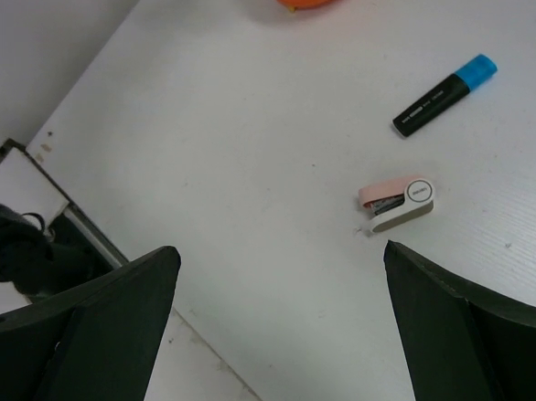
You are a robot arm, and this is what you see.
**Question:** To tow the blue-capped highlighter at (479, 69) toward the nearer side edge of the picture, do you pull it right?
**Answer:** yes

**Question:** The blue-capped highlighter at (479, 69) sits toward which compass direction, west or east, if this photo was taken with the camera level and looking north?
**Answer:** east

